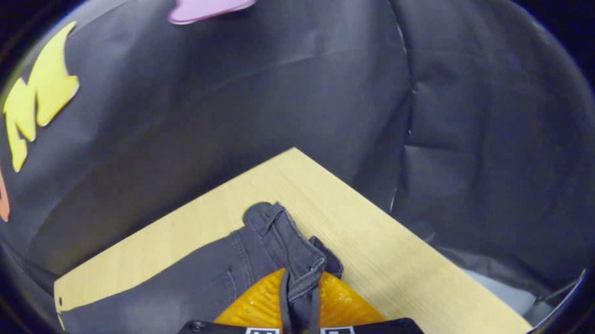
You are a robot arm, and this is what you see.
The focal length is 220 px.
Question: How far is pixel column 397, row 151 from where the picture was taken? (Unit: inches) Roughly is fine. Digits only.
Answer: 26

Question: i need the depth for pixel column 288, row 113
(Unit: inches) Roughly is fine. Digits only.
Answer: 17

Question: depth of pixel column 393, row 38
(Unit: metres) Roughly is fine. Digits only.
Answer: 0.44

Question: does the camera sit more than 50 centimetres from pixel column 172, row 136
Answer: no

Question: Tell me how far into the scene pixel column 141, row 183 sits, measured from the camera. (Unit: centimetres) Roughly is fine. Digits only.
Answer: 32

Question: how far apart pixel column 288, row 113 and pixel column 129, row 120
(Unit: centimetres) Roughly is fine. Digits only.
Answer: 32

